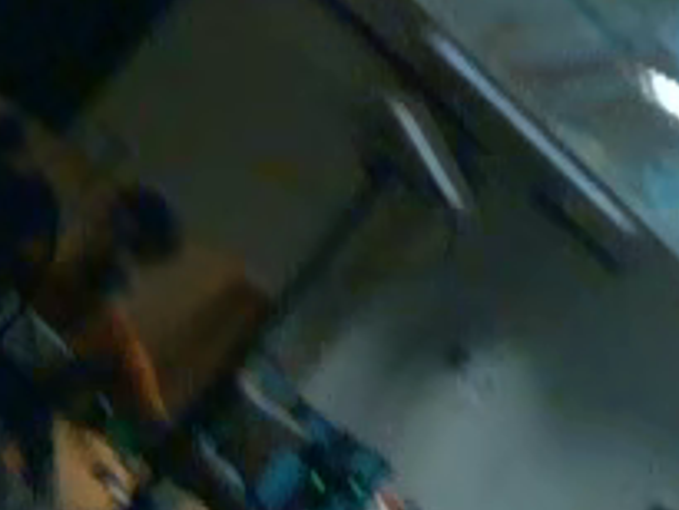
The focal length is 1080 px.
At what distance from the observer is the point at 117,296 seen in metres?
0.675

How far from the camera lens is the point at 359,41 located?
0.720 m

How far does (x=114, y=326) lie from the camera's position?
26.55 inches

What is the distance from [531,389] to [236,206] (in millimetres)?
240

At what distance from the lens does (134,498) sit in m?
0.674

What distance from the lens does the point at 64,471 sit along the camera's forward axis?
26.13 inches

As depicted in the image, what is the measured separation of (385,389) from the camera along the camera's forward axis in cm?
72.7

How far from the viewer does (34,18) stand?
0.662m

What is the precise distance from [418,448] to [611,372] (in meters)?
0.163

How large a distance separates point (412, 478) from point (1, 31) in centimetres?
36.3

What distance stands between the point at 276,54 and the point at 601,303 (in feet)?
0.938

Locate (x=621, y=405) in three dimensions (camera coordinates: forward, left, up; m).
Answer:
(0.789, -0.212, -0.113)

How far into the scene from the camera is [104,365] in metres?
0.671

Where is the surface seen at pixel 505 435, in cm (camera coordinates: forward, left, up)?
(75.3, -11.7, -12.8)

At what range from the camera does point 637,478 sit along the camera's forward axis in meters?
0.794

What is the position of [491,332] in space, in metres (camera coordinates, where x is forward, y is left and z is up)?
(0.748, -0.107, -0.054)
